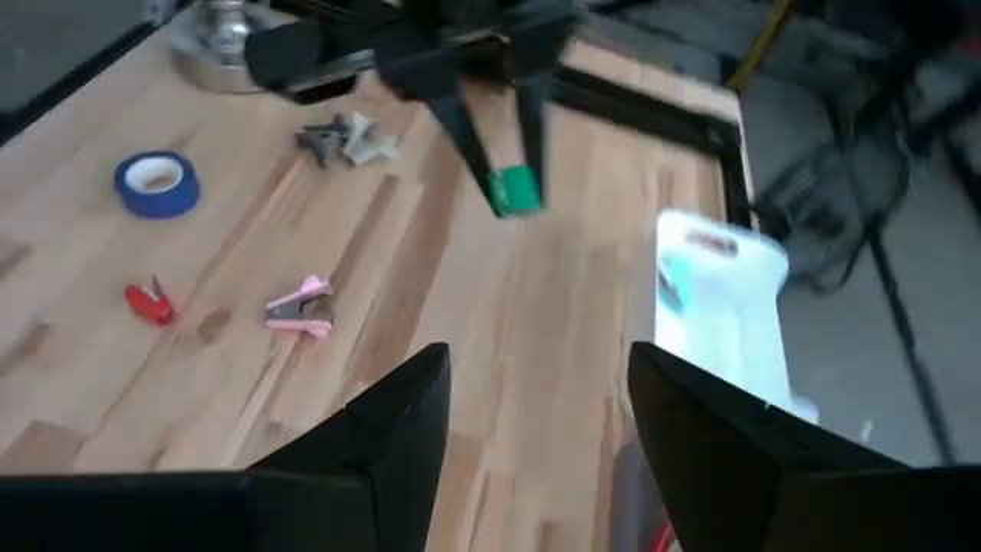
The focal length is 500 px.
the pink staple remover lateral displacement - 17.5 centimetres left.
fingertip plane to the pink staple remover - 27.6 centimetres.
